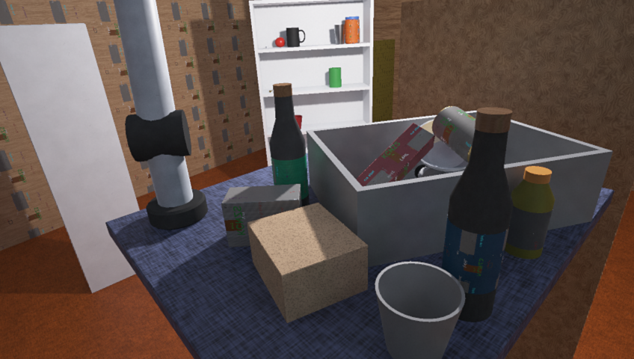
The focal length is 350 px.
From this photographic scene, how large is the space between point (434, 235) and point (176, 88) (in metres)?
2.652

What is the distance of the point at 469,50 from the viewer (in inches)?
37.21

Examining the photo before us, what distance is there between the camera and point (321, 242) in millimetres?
426

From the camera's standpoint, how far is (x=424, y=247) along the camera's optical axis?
0.498 meters

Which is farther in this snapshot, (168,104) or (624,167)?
(624,167)

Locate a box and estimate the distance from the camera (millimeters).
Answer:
(398, 157), 607 millimeters

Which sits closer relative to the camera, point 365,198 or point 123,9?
point 365,198

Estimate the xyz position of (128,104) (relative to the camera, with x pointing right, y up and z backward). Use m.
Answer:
(-1.320, 0.528, -2.445)

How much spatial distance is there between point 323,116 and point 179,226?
6.028 ft

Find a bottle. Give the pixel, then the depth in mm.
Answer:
[288, 143], 554 mm

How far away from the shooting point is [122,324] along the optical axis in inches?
58.06

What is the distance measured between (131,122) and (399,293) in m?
0.469

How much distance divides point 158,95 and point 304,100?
70.35 inches

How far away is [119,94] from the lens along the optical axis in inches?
93.76

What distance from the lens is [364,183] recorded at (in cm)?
59.4

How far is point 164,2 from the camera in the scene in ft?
8.167

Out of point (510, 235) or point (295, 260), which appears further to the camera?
point (510, 235)

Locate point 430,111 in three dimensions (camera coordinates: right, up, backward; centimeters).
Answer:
(35.4, 21.4, -108.9)

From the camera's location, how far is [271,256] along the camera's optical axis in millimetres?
405

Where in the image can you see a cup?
(419, 301)
